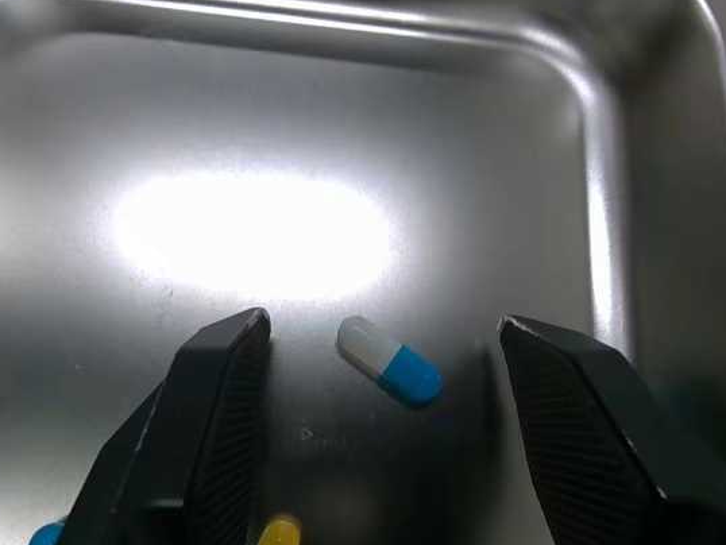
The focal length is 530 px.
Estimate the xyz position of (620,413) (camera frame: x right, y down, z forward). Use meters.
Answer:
(0.031, 0.017, 0.064)

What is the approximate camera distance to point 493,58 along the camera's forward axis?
0.132 metres

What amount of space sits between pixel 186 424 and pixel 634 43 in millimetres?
122

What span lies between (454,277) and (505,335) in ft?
0.058

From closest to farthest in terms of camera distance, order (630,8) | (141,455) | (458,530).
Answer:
(141,455) → (458,530) → (630,8)

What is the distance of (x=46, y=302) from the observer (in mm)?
101

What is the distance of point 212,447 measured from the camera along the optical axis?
6.2 cm

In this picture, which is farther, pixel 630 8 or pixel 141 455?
pixel 630 8

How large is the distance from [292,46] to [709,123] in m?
0.091

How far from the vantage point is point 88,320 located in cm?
10.1

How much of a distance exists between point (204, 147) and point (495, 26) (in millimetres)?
77

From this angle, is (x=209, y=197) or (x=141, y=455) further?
(x=209, y=197)

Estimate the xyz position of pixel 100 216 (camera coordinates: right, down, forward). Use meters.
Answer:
(-0.055, -0.012, 0.109)

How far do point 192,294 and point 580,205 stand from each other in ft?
0.285

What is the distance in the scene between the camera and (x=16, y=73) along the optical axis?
0.119 metres

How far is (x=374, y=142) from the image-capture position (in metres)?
0.121

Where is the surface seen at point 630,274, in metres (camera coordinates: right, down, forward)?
(0.056, 0.000, 0.111)

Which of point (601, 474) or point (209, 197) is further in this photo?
point (209, 197)

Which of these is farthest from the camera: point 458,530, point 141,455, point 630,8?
point 630,8

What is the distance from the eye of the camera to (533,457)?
8.8 cm

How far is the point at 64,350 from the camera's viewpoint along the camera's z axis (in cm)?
9.8

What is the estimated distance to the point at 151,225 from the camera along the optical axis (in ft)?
0.356

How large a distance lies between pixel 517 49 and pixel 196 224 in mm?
89
